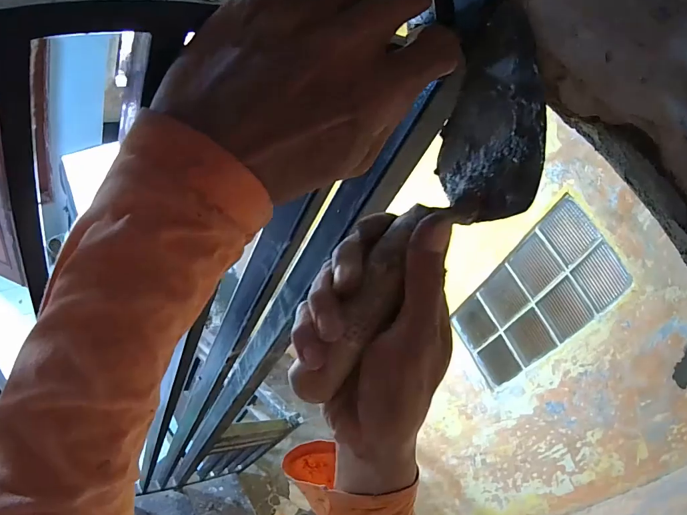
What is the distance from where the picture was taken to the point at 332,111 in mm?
149

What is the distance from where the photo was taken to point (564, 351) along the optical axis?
4.282 feet

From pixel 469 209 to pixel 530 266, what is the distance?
1.30m

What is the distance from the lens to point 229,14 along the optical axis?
0.465 ft

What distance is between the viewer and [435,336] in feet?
0.73

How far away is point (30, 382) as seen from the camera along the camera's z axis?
0.401ft

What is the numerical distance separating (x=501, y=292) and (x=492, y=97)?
4.580 feet

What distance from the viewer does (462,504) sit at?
5.576 feet

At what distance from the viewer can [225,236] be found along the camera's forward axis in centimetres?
16.8

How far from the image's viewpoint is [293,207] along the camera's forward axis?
1.045 feet

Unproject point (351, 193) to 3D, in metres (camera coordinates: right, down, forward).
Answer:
(0.008, -0.056, 0.359)

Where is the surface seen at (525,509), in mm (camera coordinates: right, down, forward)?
(879, 1033, 1441)

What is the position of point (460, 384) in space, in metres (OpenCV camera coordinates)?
(0.534, 0.531, 1.705)

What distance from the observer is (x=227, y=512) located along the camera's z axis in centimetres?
137.9
